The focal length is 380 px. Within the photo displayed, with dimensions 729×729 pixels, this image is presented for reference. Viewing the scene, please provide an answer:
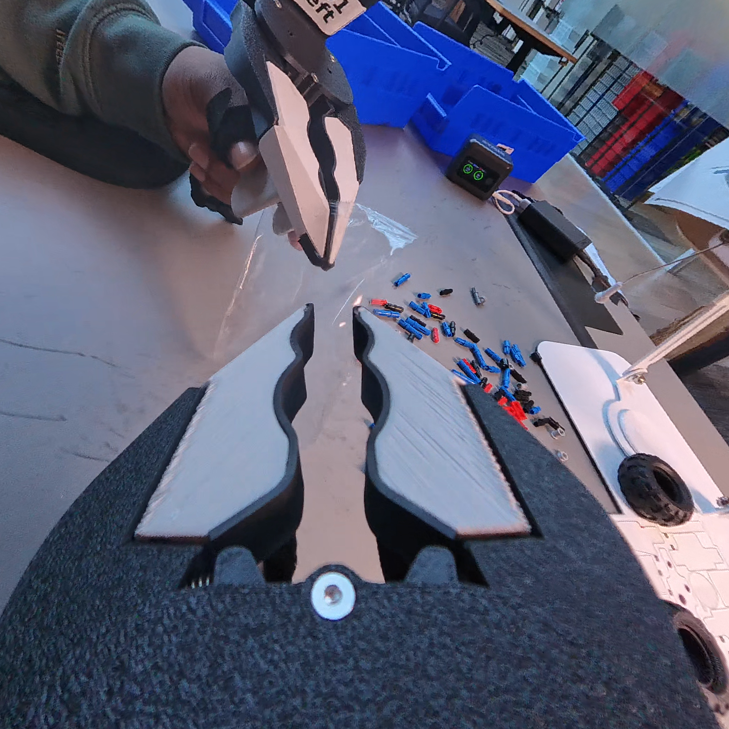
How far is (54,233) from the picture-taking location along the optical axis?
0.725 ft

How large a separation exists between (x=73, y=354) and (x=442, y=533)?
0.210 m

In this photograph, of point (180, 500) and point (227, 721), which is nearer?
point (227, 721)

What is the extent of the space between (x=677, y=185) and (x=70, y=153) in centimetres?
47.4

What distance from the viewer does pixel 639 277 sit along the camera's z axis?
3131 millimetres

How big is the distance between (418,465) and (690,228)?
0.379m

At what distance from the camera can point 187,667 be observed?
45 millimetres

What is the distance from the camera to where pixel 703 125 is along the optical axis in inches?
149.33

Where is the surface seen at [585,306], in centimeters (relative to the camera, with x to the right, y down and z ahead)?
(29.1, -7.9, 53.3)

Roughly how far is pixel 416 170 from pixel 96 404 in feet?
1.639

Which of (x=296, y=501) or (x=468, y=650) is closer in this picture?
(x=468, y=650)

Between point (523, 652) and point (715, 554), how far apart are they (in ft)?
1.338

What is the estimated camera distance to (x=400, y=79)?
0.501m

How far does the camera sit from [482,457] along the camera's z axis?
0.261ft

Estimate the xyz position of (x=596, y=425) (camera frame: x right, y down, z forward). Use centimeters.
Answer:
(21.2, 5.5, 37.5)

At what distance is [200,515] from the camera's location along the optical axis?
65mm

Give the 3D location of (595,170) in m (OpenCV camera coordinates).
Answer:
(2.623, -2.251, 4.541)

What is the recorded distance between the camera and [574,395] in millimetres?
389

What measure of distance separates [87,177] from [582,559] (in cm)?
34.5

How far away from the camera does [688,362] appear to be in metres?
1.804

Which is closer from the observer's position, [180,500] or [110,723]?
[110,723]
